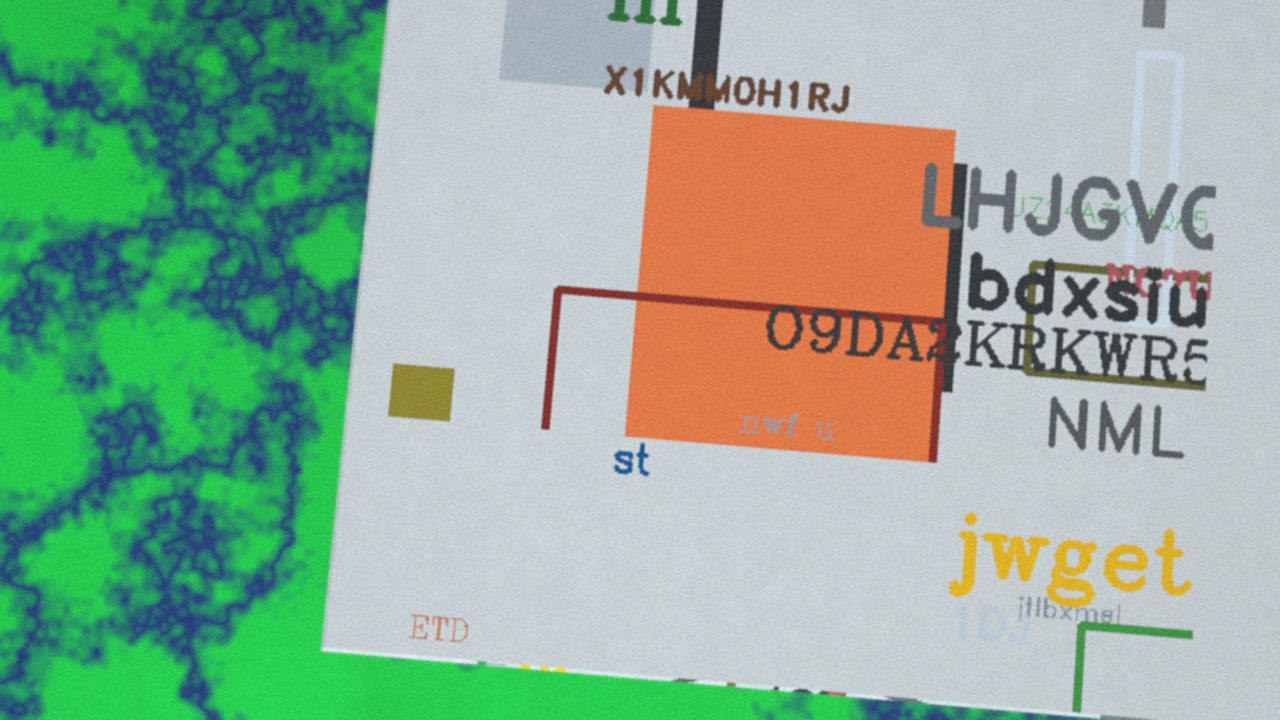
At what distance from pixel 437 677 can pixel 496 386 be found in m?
0.09

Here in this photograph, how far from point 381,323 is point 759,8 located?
0.10 metres

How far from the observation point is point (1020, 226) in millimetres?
345

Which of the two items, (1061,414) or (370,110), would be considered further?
(370,110)

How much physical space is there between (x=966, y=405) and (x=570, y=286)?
0.268ft

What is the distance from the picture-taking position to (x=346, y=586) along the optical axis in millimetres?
338

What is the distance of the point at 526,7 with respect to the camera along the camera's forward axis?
35.0 centimetres

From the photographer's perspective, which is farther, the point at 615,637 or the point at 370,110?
the point at 370,110

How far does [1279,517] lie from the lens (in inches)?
13.36

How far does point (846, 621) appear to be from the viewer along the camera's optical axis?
33.7 centimetres

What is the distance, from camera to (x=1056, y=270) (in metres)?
0.34

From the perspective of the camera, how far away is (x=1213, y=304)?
0.34 m

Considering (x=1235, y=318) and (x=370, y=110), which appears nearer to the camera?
(x=1235, y=318)

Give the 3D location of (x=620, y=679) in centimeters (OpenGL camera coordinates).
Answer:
(-0.4, -7.3, -39.4)

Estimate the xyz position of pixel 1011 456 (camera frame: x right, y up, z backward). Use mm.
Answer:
(73, -19, -341)

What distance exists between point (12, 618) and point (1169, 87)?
0.913 feet

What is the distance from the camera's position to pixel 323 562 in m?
0.40

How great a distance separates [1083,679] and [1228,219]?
9.6 cm

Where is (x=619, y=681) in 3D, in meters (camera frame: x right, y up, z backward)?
(-0.005, -0.073, -0.394)

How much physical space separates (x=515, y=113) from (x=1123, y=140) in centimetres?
12.2

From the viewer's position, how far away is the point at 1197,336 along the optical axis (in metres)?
0.34
